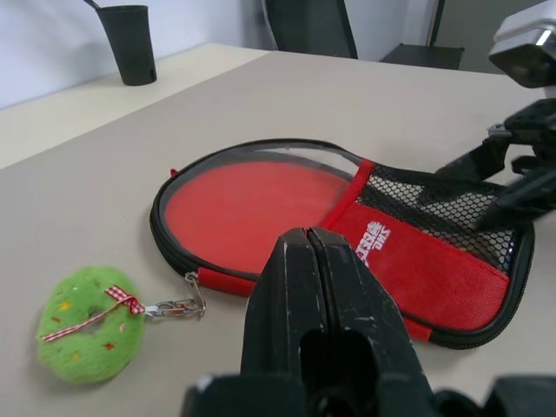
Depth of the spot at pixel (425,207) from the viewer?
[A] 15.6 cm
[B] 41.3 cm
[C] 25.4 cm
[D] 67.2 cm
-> C
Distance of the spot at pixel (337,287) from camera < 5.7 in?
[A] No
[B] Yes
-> B
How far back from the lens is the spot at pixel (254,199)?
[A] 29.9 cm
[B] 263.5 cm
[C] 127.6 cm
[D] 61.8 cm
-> A
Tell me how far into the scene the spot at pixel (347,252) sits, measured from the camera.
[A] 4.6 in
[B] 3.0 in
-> B
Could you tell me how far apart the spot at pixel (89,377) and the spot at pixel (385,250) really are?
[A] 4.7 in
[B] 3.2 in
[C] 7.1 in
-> C
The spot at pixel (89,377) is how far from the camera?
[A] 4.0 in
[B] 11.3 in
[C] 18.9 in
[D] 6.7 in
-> D
